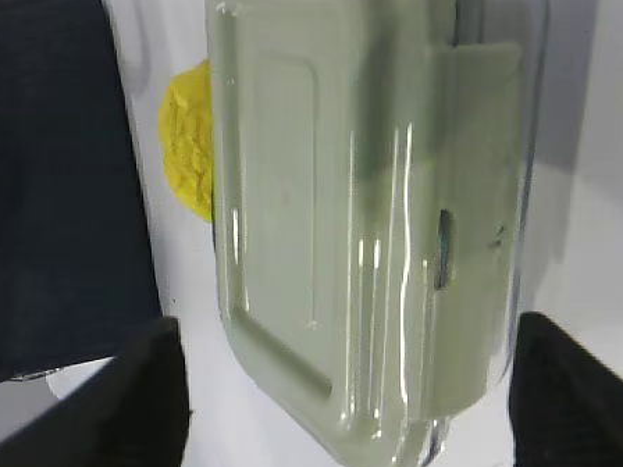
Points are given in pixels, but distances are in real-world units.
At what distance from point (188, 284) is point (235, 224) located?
21.7 cm

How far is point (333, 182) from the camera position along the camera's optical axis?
0.159 meters

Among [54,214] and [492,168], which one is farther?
[54,214]

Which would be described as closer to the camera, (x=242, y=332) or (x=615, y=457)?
(x=615, y=457)

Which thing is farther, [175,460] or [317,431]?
[317,431]

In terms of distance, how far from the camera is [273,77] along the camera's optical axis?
17.4 cm

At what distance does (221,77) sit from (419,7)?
8.0cm

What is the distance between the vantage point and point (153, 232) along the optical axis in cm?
45.0

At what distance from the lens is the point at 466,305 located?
0.512 feet

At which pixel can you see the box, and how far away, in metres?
[362,186], 0.150 metres

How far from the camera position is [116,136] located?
1.444 feet

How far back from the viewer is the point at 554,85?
17.6 cm

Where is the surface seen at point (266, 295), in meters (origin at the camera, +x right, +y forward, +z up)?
(-0.013, 0.203, -0.018)

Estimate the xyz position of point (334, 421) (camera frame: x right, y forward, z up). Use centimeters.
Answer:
(0.6, 17.9, -4.9)

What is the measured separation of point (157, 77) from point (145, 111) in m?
0.033

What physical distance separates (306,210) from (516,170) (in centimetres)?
5.2

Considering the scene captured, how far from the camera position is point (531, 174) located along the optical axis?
187 mm

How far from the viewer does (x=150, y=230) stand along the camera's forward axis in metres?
0.454
